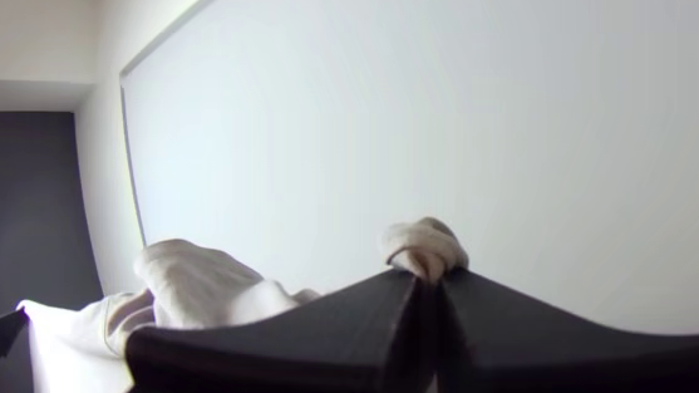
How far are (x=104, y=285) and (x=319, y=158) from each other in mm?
1411

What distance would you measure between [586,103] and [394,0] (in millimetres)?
360

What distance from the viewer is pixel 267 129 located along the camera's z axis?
0.876m

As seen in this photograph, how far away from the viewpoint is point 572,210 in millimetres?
558

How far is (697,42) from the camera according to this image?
1.369 feet

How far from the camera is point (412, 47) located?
2.185 ft

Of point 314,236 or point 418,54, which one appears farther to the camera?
point 314,236

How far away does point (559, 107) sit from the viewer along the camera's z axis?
54.8 cm

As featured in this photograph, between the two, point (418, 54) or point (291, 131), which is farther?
point (291, 131)

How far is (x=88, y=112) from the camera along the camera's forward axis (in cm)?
156.9

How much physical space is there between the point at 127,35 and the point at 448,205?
126.1 centimetres

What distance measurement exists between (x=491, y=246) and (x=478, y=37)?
325 millimetres

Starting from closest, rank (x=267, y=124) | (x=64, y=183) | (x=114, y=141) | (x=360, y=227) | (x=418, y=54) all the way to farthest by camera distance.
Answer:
1. (x=418, y=54)
2. (x=360, y=227)
3. (x=267, y=124)
4. (x=114, y=141)
5. (x=64, y=183)

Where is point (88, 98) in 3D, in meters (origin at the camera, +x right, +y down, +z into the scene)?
(-1.136, -0.377, 1.567)

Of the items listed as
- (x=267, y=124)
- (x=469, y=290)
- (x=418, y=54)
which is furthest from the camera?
(x=267, y=124)

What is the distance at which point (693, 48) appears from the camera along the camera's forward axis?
42.2 centimetres

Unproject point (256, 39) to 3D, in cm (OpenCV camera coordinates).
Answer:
(-21.0, -33.2, 87.8)

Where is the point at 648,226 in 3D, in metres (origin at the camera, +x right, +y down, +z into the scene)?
(0.411, 0.051, 0.497)

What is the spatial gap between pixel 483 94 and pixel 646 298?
0.397 meters

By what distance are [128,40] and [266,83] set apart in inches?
30.85

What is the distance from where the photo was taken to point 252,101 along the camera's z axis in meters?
0.897

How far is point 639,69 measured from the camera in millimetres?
474
